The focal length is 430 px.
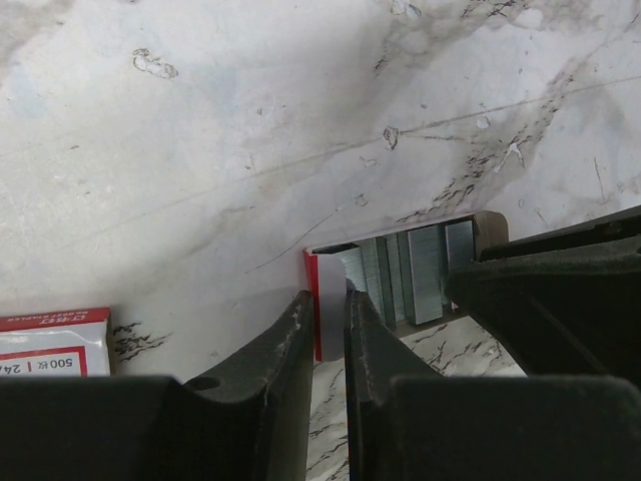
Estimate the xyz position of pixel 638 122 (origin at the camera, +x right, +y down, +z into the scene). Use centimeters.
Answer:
(15.3, -5.7, 19.5)

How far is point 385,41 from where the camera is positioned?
149 millimetres

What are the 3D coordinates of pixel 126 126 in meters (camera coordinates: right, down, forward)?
(-0.055, -0.033, 0.129)

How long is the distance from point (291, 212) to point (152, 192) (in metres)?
0.043

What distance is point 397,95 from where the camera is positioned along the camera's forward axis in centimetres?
15.4

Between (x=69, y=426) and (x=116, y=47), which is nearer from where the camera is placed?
(x=69, y=426)

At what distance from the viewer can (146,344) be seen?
14.0 cm

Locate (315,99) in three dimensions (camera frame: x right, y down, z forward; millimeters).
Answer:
(-1, -47, 145)

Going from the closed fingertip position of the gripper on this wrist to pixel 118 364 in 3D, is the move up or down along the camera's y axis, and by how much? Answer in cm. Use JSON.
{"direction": "down", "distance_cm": 1.8}

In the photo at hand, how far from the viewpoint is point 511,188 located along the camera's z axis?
0.177 metres

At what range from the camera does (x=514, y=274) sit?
0.127 metres

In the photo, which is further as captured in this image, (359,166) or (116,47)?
(359,166)

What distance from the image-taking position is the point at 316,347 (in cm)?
15.5

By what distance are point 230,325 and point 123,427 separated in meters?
0.117

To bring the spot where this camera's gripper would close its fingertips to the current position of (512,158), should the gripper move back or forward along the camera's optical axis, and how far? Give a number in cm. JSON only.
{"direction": "forward", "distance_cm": 2.6}

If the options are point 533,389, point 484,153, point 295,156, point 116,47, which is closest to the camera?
point 533,389

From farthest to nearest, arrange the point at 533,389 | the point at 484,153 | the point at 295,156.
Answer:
the point at 484,153 > the point at 295,156 > the point at 533,389

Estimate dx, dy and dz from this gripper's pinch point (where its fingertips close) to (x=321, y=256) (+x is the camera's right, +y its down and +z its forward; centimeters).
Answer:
(-0.4, -1.5, 0.0)

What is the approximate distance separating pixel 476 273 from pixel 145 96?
115mm

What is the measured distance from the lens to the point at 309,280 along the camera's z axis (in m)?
0.153

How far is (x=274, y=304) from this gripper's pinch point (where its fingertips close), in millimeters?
20

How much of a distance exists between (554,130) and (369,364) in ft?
0.495

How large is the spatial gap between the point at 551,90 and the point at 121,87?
0.162 metres

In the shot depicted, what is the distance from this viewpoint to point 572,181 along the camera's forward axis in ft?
0.614

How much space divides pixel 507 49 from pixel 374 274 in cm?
10.3

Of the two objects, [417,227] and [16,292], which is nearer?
[16,292]

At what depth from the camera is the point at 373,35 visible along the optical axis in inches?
5.81
